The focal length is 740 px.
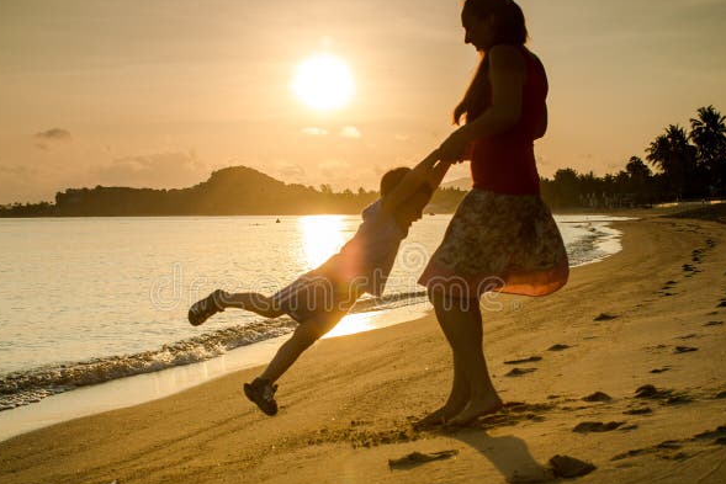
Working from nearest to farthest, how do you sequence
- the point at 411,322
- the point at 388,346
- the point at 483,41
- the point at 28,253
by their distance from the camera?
the point at 483,41 < the point at 388,346 < the point at 411,322 < the point at 28,253

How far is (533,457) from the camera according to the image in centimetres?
333

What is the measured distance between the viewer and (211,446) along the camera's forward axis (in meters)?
4.76

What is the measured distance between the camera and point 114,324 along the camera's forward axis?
14.8m

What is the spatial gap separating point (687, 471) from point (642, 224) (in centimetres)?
5605

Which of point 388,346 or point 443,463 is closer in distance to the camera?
point 443,463

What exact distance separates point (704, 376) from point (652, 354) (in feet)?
3.85

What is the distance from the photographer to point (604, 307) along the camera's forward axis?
9.91 meters

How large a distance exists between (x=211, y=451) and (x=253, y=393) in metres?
0.54

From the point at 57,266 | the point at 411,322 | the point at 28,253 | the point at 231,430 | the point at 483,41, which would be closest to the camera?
the point at 483,41

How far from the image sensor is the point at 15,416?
7.15 m

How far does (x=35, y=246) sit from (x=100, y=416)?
5996 cm

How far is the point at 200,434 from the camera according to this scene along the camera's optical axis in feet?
17.2

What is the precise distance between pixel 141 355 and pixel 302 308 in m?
6.61

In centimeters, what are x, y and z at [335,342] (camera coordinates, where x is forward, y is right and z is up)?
(1002, -37, -137)

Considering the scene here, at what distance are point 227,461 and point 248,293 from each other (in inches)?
42.3

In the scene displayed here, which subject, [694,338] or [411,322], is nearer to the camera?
[694,338]

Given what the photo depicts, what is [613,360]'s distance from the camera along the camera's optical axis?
19.1 feet

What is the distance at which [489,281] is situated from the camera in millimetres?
4100

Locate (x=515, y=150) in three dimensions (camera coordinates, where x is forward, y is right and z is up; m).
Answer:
(4.04, 0.82, 0.49)

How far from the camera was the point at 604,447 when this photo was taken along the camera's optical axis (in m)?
3.27

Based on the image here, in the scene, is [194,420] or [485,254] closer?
[485,254]

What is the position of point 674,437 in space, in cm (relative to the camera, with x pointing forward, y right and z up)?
(321, 134, -84)
